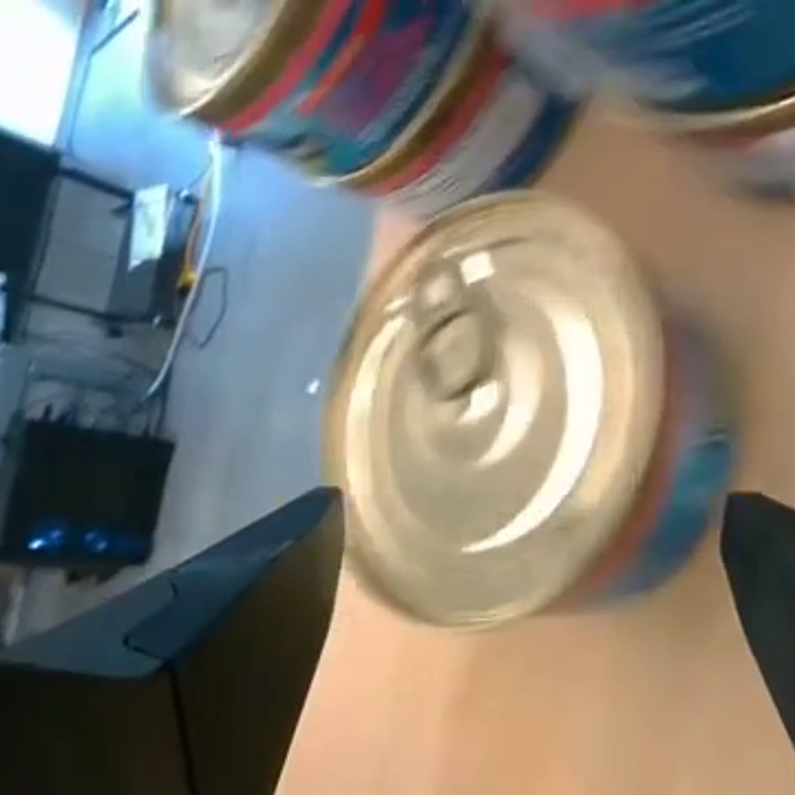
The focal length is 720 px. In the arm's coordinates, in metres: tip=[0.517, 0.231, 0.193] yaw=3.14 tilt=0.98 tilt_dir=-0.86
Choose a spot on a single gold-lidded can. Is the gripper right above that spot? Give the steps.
Single gold-lidded can: at (495, 409)
Where the gripper would land: (562, 533)
Error right in the image ≈ -0.011 m
Error up in the image ≈ 0.023 m
Image right, in the arm's axes = (cos(yaw), sin(yaw)) = (cos(3.14), sin(3.14)) = (-1.000, 0.002)
Image up, in the arm's axes = (-sin(yaw), cos(yaw)) = (-0.002, -1.000)
Move = error right × image right + error up × image up = -0.011 × (-1.000, 0.002) + 0.023 × (-0.002, -1.000) = (0.011, -0.023) m
Goal = tip + move = (0.517, 0.231) + (0.011, -0.023) = (0.528, 0.208) m
Length of the move = √(0.011² + (-0.023)²) = 0.025 m
Lined up (within 0.02 m)? 0.025 ≥ 0.02, so no
